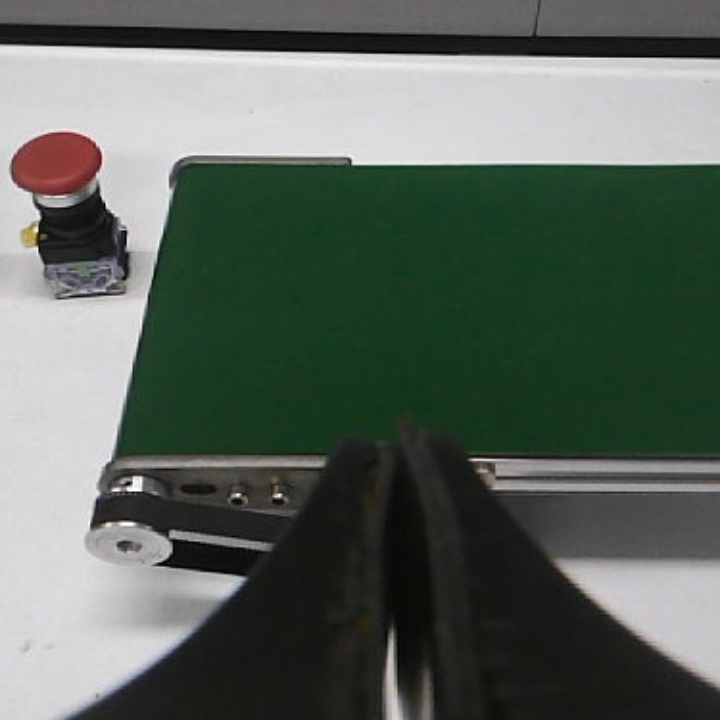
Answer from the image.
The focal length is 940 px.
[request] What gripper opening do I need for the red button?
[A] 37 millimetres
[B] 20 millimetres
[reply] [A] 37 millimetres
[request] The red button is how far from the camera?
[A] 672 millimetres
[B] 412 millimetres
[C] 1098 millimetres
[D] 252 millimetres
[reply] [B] 412 millimetres
